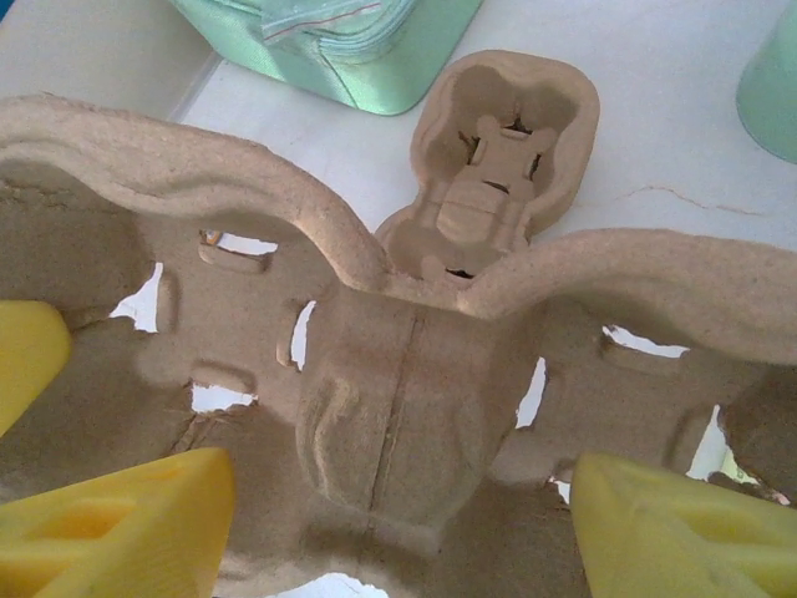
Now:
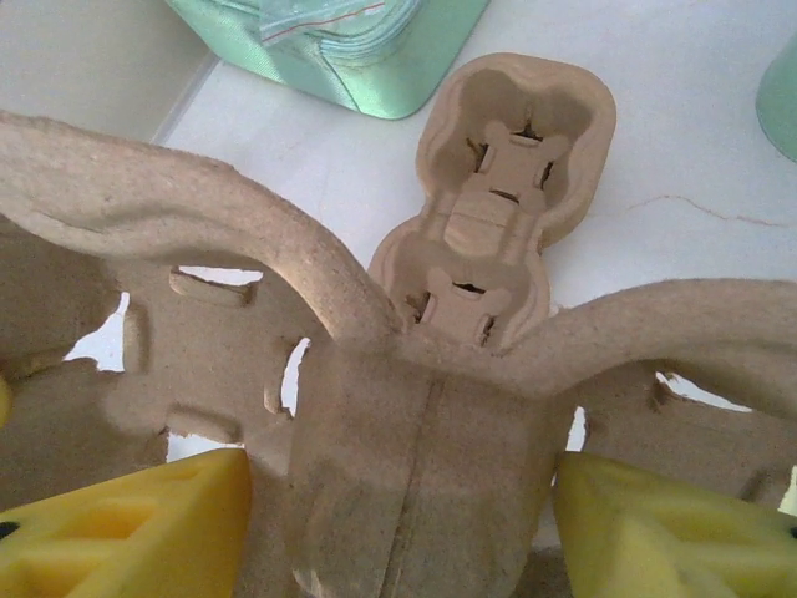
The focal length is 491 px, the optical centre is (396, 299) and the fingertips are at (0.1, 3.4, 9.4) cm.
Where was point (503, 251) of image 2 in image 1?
[493, 237]
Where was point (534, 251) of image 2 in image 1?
[522, 236]
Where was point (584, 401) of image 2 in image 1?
[544, 352]
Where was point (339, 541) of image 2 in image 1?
[342, 442]
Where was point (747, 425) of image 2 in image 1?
[675, 368]
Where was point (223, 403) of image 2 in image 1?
[241, 358]
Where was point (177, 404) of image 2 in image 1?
[201, 360]
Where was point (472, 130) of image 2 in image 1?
[464, 123]
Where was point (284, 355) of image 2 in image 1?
[294, 315]
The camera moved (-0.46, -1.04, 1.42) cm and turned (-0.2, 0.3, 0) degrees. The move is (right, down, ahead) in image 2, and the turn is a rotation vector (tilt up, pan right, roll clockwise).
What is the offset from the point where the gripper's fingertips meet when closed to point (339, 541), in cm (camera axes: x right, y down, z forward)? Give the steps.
In image 1: (342, 442)
Lens distortion: small
Corrected for the turn = (342, 442) rotated by (0.2, -0.3, 0) degrees = (339, 440)
Shift in y = 440 - 541 = -101 px
Pixels from centre = 440 - 299 = 141 px
Depth = (focal length · move down - pixels from centre · move ahead) / shift = (491 · (-1.04) - 141 · 1.42) / (-101) = (-510.64 - 200.22) / (-101) = -710.86 / (-101) = 7.0 cm
Right of the camera = (x - centre x) · depth / focal length = (339 - 396) · 7.0 / 491 = -0.8 cm
Down from the camera = (y - centre y) · depth / focal length = (541 - 299) · 7.0 / 491 = 3.5 cm
From the fingertips = (right, down, depth) - fingertips = (-0.8, 3.5, 7.0) - (0.1, 3.4, 9.4) = (-0.9, 0.1, -2.4) cm
Would the fingertips close on that exact spot? yes
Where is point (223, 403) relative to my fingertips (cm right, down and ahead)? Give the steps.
In image 1: (241, 358)
Lens distortion: small
Corrected for the turn = (241, 358) rotated by (0.2, -0.3, 0) degrees = (238, 356)
Shift in y = 356 - 403 = -47 px
Pixels from centre = 356 - 299 = 57 px
Depth = (focal length · move down - pixels from centre · move ahead) / shift = (491 · (-1.04) - 57 · 1.42) / (-47) = (-510.64 - 80.94) / (-47) = -591.58 / (-47) = 12.6 cm
Right of the camera = (x - centre x) · depth / focal length = (223 - 396) · 12.6 / 491 = -4.4 cm
Down from the camera = (y - centre y) · depth / focal length = (403 - 299) · 12.6 / 491 = 2.7 cm
From the fingertips = (right, down, depth) - fingertips = (-4.4, 2.7, 12.6) - (0.1, 3.4, 9.4) = (-4.5, -0.7, 3.2) cm
Would the fingertips close on that exact spot? no
